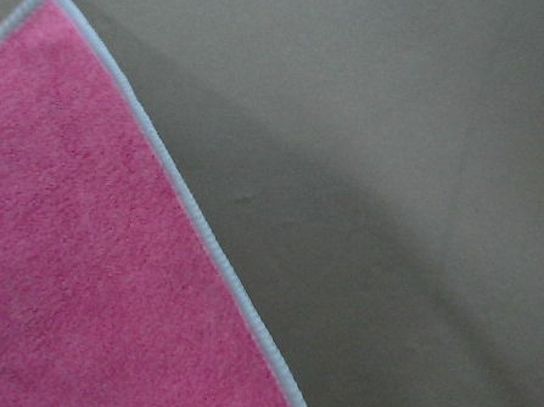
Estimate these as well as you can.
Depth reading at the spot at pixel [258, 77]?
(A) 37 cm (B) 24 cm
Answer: (B) 24 cm
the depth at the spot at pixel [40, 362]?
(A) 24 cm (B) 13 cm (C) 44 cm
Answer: (A) 24 cm
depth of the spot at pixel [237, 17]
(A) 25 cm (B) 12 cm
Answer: (A) 25 cm
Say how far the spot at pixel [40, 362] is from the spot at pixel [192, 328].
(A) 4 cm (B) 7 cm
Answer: (B) 7 cm
